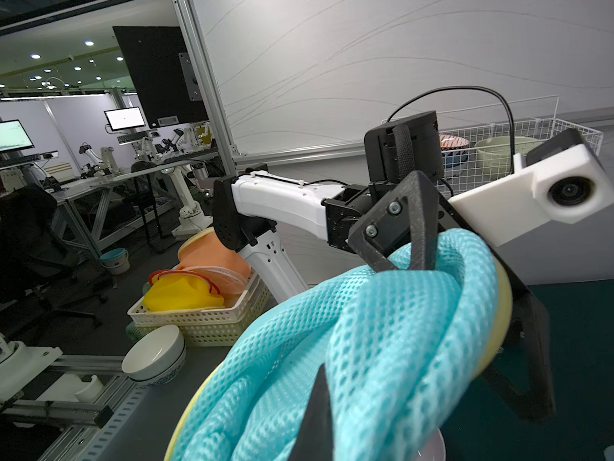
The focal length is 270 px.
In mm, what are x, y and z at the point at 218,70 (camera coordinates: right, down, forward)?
(-229, -392, 734)

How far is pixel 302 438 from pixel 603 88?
751 millimetres

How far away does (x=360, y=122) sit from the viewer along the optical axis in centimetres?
64.0

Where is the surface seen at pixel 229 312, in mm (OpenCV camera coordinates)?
(-173, 175, 641)

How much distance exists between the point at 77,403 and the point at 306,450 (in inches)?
32.59

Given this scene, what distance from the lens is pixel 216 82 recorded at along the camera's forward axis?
75.0 cm

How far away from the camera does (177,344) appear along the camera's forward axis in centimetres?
66.2

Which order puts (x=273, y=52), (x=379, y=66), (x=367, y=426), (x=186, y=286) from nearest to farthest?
1. (x=367, y=426)
2. (x=379, y=66)
3. (x=273, y=52)
4. (x=186, y=286)

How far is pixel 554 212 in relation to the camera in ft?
0.506

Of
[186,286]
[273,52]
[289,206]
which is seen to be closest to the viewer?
[289,206]

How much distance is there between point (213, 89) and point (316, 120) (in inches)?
11.95

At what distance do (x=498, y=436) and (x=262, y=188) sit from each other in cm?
51.4

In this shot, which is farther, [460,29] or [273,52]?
[273,52]

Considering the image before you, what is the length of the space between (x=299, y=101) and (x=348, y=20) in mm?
195

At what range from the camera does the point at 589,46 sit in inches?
17.03

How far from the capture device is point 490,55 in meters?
0.492

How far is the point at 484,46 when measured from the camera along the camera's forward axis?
489 mm

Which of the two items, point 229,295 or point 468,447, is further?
point 229,295

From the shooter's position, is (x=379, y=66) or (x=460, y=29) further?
(x=379, y=66)

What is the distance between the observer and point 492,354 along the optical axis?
9.8 cm

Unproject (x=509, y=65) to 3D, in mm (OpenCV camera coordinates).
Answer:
(400, -304, 484)

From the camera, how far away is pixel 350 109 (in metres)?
0.637

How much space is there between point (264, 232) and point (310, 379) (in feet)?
1.201
